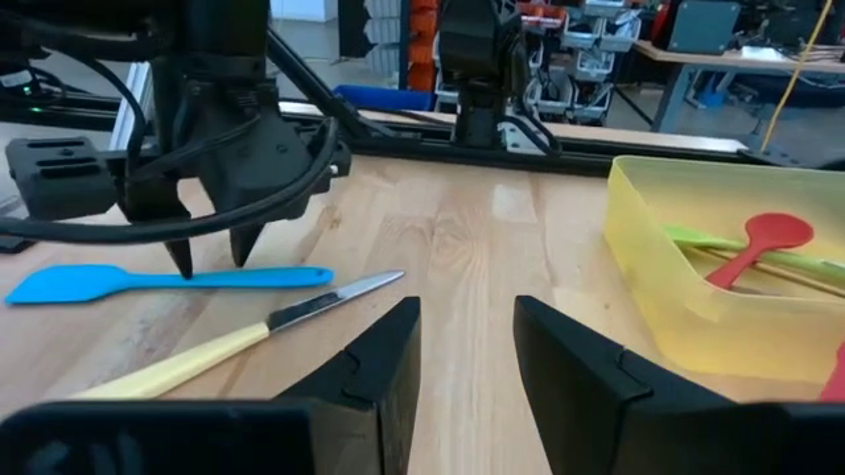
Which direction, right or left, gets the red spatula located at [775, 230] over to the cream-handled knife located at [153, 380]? left
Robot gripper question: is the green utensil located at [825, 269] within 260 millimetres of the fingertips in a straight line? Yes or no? No
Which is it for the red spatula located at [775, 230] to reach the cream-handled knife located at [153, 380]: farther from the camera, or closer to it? closer
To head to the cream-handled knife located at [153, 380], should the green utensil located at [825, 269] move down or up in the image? down
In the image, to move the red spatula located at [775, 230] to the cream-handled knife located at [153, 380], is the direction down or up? down
